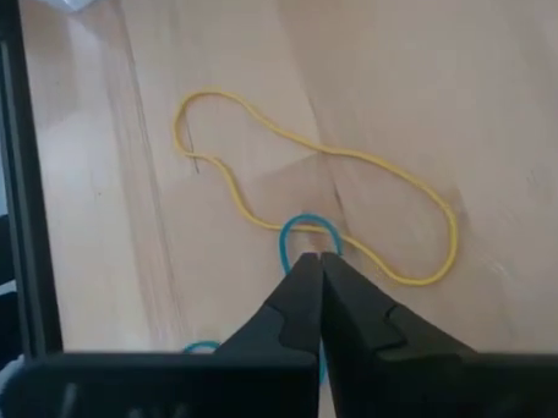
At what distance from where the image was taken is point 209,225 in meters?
0.201

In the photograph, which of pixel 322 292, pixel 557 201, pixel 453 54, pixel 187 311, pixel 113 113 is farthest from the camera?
pixel 113 113

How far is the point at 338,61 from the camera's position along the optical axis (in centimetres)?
18.3

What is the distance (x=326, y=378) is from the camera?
166mm

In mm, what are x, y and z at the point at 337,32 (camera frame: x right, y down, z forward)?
(27, -82, 185)

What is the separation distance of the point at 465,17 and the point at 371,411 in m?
0.161

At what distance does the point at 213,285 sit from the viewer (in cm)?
19.6

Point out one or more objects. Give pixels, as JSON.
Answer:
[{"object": "blue rubber band", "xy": [307, 216]}, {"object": "yellow rubber band", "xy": [316, 186]}]

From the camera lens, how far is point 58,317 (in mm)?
238

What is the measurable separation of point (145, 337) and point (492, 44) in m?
0.212

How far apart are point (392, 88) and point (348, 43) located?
0.031 metres

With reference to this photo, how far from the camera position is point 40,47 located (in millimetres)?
274

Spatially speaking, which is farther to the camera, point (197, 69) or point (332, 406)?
point (197, 69)

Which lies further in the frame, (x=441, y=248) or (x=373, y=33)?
(x=373, y=33)

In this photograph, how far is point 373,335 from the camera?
64 mm

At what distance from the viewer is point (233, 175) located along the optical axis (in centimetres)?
19.9

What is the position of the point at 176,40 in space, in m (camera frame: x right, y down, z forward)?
(-0.058, -0.095, 0.224)
